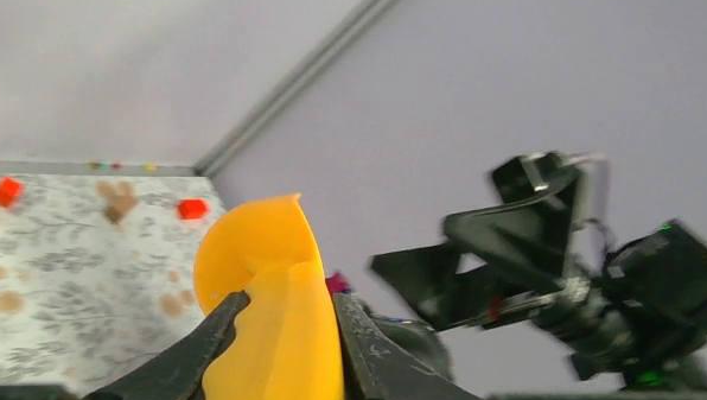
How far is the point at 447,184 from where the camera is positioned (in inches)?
32.54

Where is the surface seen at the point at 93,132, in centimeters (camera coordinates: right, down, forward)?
(-37.8, -9.9, 70.9)

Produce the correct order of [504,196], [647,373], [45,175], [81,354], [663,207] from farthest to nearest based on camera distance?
1. [663,207]
2. [45,175]
3. [81,354]
4. [504,196]
5. [647,373]

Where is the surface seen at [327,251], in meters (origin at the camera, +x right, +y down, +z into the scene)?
(-0.048, 0.092, 0.910)

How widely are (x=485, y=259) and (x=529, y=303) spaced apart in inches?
2.46

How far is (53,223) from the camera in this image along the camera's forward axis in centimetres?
62.6

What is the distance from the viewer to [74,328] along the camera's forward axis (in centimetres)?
55.9

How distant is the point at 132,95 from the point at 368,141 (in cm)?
38.1

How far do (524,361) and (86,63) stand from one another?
2.413 ft

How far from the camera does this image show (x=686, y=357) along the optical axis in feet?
1.252

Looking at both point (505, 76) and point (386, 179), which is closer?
point (505, 76)

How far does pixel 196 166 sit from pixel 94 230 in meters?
0.336

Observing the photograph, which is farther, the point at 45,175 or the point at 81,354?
the point at 45,175

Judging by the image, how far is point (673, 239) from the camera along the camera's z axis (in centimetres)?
37.4

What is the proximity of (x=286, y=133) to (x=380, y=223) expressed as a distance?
241mm

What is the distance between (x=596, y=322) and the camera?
0.378 meters

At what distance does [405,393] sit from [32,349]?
1.874 ft

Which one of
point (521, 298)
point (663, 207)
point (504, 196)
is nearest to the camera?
point (521, 298)

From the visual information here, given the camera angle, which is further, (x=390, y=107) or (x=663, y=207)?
(x=390, y=107)

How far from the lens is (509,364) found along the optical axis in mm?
796

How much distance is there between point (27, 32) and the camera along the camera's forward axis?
50.2 cm

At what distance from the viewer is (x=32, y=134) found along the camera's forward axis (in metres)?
0.633

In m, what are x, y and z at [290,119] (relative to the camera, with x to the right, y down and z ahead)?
(-0.118, -0.145, 0.932)
